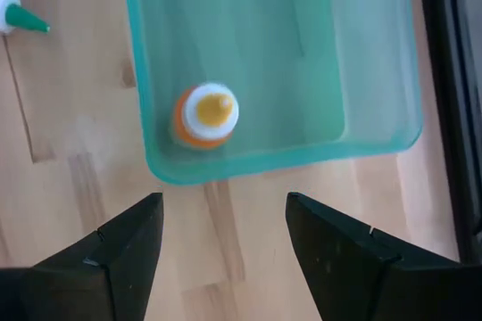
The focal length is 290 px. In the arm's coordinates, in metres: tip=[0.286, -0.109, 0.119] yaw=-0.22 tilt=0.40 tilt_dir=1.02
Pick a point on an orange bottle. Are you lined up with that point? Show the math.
Orange bottle: pixel (203, 114)
Going straight down, the gripper lands at: (197, 186)
Offset right in the picture: about -0.007 m (measured in the arm's xy plane; from this camera angle, the point appears right of the landing spot)
Offset up in the picture: about 0.040 m
Picture right, in the arm's axes = (cos(yaw), sin(yaw)) = (cos(-0.22), sin(-0.22)) = (0.976, -0.218)
Picture up, in the arm's axes = (-sin(yaw), cos(yaw)) = (0.218, 0.976)
Move = offset right * picture right + offset up * picture up = -0.007 * (0.976, -0.218) + 0.040 * (0.218, 0.976) = (0.002, 0.041) m
New position = tip + move = (0.286, -0.109) + (0.002, 0.041) = (0.288, -0.068) m
Length of the move = sqrt(0.002^2 + 0.041^2) = 0.041 m
Lined up (within 0.02 m)? 0.041 >= 0.02, so no
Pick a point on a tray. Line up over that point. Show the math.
Tray: pixel (277, 53)
Going straight down, the gripper lands at: (197, 186)
Offset right in the picture: about 0.067 m
Offset up in the picture: about 0.111 m
Picture right, in the arm's axes = (cos(yaw), sin(yaw)) = (cos(-0.22), sin(-0.22)) = (0.976, -0.218)
Picture up, in the arm's axes = (-sin(yaw), cos(yaw)) = (0.218, 0.976)
Move = offset right * picture right + offset up * picture up = 0.067 * (0.976, -0.218) + 0.111 * (0.218, 0.976) = (0.090, 0.094) m
New position = tip + move = (0.286, -0.109) + (0.090, 0.094) = (0.376, -0.015) m
Length of the move = sqrt(0.090^2 + 0.094^2) = 0.130 m
Lined up before moving (within 0.02 m)? 0.130 >= 0.02, so no
